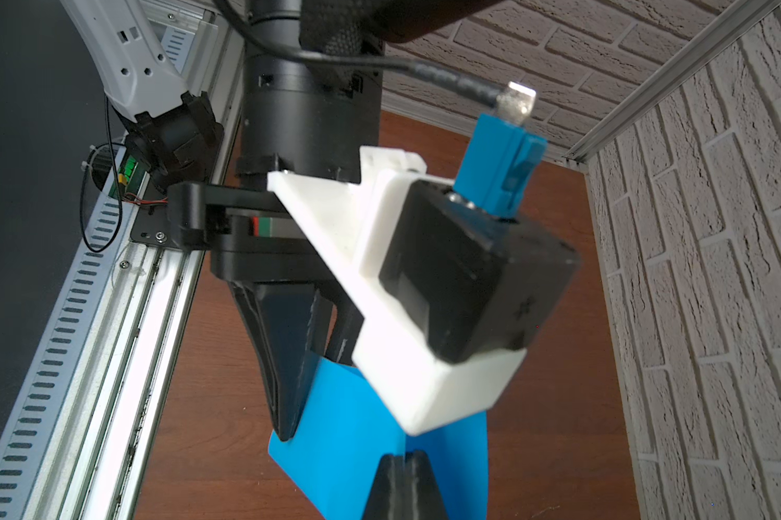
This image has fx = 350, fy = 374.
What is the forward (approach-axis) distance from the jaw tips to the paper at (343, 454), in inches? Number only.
1.2
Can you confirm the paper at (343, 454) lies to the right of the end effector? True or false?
False
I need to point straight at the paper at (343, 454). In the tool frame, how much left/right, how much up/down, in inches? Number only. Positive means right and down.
(-1.0, 1.3)
